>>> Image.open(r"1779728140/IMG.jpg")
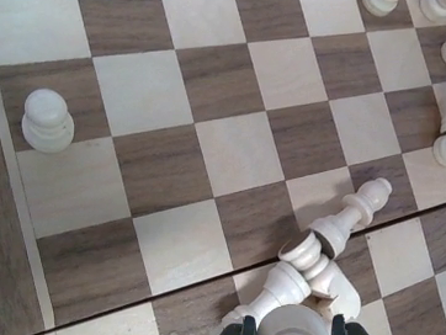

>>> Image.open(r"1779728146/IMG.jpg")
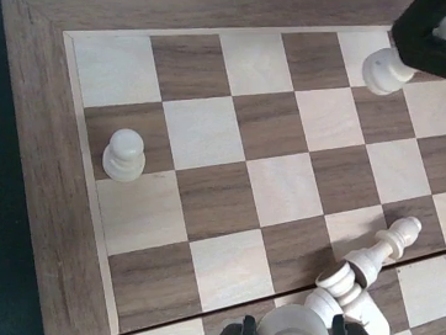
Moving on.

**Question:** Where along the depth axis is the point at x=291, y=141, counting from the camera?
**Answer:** 8.6 in

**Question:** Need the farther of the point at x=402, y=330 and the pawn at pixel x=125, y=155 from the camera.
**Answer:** the point at x=402, y=330

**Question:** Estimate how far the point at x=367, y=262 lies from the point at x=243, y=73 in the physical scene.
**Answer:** 3.9 in

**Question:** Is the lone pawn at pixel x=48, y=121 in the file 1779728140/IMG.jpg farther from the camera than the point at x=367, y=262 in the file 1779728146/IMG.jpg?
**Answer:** no

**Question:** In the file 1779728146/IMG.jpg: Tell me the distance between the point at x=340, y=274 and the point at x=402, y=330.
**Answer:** 1.9 in

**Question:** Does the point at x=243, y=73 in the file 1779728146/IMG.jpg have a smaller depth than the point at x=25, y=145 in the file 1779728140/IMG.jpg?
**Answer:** no

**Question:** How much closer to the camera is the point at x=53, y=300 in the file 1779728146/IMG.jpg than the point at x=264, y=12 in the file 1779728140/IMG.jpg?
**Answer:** 1.1 in

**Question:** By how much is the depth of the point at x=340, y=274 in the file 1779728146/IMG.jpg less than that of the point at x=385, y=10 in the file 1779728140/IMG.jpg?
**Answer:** 1.2 in

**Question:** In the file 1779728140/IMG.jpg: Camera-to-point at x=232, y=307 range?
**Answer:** 7.0 in

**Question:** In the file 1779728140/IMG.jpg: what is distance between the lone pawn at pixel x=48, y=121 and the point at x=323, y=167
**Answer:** 4.2 in

